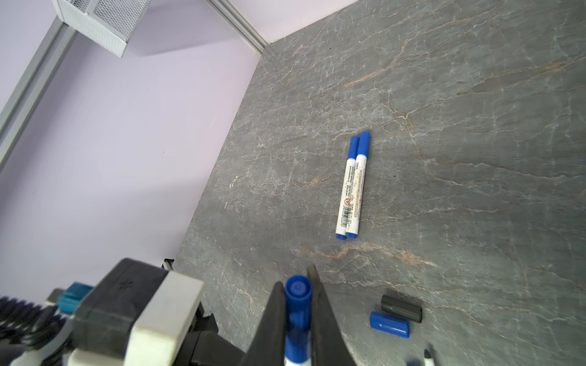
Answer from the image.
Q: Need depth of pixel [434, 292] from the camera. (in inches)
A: 7.5 inches
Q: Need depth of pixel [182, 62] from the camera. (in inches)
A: 22.3 inches
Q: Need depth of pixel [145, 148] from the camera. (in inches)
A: 21.6 inches
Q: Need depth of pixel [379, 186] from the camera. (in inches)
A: 10.2 inches
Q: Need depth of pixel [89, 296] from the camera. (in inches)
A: 3.6 inches
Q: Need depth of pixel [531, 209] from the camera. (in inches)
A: 6.5 inches
